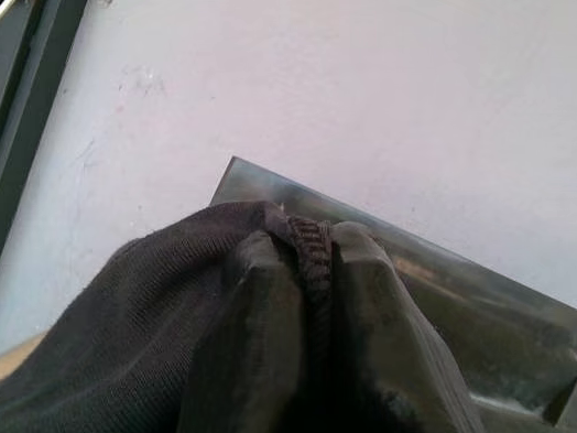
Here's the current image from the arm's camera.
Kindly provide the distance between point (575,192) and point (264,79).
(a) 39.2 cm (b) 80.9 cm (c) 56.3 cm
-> (a) 39.2 cm
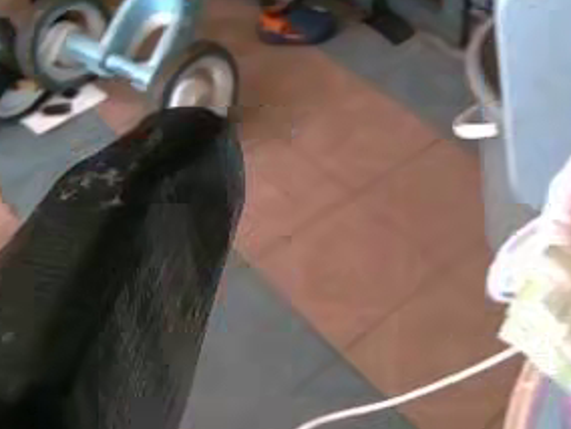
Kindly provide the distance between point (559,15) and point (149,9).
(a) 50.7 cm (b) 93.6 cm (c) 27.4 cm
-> (b) 93.6 cm
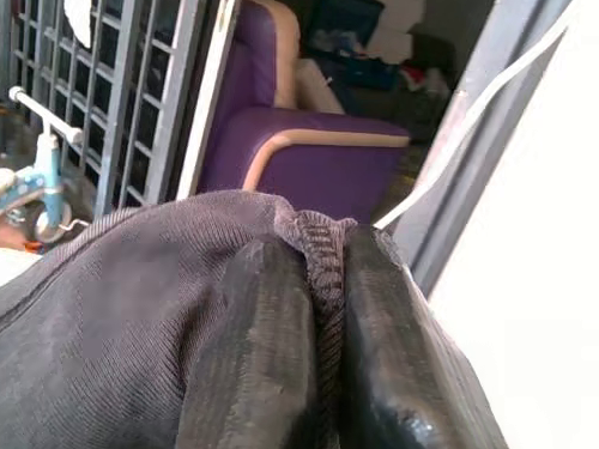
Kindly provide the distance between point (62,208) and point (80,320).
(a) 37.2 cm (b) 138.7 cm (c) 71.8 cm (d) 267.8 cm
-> (b) 138.7 cm
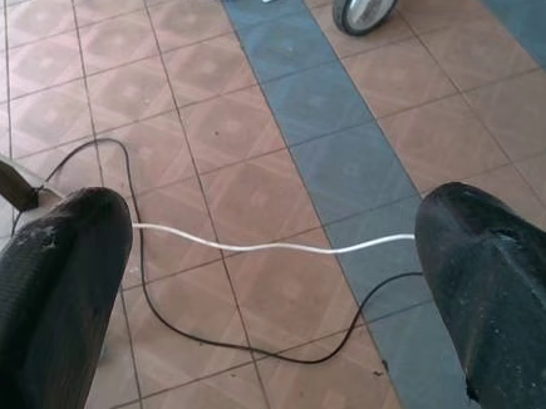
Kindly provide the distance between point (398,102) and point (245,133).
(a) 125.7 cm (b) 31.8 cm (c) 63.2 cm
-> (b) 31.8 cm
